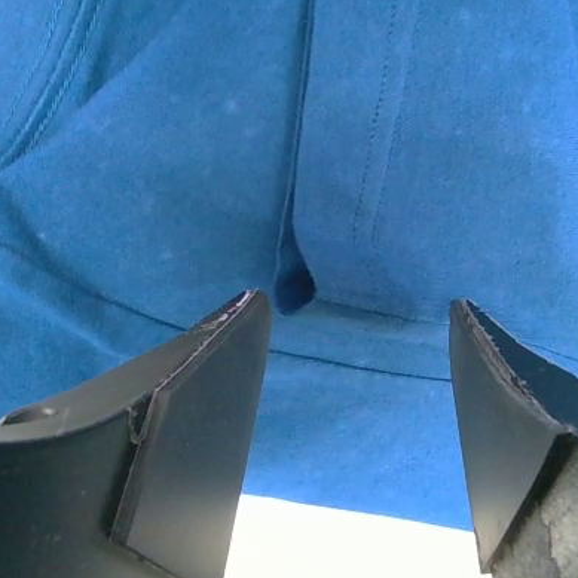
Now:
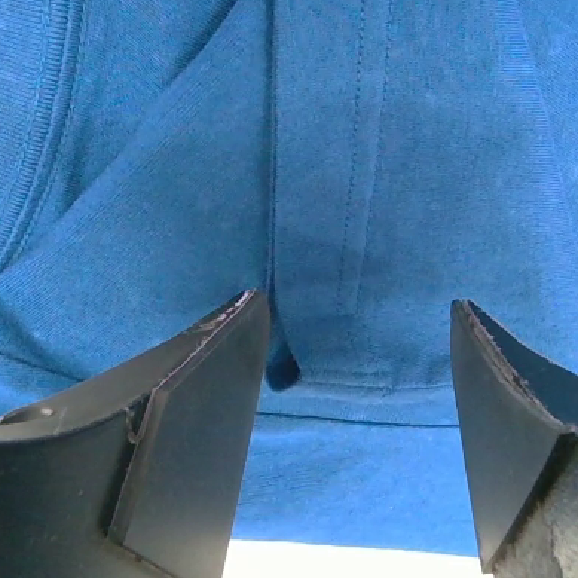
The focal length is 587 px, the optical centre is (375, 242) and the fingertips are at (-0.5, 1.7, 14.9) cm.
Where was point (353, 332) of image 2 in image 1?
[368, 258]
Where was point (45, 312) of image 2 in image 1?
[53, 211]
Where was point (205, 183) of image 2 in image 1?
[235, 81]
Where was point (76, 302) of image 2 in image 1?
[88, 201]
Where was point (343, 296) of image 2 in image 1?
[360, 222]
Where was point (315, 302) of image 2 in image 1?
[332, 223]
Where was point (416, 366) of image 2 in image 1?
[429, 301]
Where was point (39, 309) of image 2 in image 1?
[48, 207]
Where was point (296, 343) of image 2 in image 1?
[312, 261]
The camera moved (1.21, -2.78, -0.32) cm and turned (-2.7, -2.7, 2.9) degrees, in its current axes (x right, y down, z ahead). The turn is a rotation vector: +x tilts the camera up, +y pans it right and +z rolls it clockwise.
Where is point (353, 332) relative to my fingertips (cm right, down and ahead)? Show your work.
Match in image 1: (368, 258)
Lens distortion: small
With the camera's turn undone = (368, 258) rotated by (2.7, 2.7, -2.9) degrees = (396, 230)
Parallax in y = 230 - 332 = -102 px
Pixels from centre = 230 - 242 = -12 px
Depth = (focal length * move down - pixels from centre * move ahead) / parallax = (587 * (-2.78) - (-12) * (-0.32)) / (-102) = (-1631.86 - 3.84) / (-102) = -1635.7 / (-102) = 16.0 cm
Right of the camera = (x - centre x) * depth / focal length = (353 - 375) * 16.0 / 587 = -0.6 cm
Down from the camera = (y - centre y) * depth / focal length = (332 - 242) * 16.0 / 587 = 2.5 cm
From the fingertips = (right, down, depth) - fingertips = (-0.6, 2.5, 16.0) - (-0.5, 1.7, 14.9) = (-0.1, 0.8, 1.1) cm
Between the fingers? maybe
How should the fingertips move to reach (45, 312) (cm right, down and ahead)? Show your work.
Match in image 1: (53, 211)
Lens distortion: small
With the camera's turn undone = (53, 211) rotated by (2.7, 2.7, -2.9) degrees = (85, 200)
Parallax in y = 200 - 312 = -112 px
Pixels from centre = 200 - 242 = -42 px
Depth = (focal length * move down - pixels from centre * move ahead) / parallax = (587 * (-2.78) - (-42) * (-0.32)) / (-112) = (-1631.86 - 13.44) / (-112) = -1645.3 / (-112) = 14.7 cm
Right of the camera = (x - centre x) * depth / focal length = (45 - 375) * 14.7 / 587 = -8.3 cm
Down from the camera = (y - centre y) * depth / focal length = (312 - 242) * 14.7 / 587 = 1.8 cm
From the fingertips = (right, down, depth) - fingertips = (-8.3, 1.8, 14.7) - (-0.5, 1.7, 14.9) = (-7.8, 0.1, -0.2) cm
Between the fingers? no
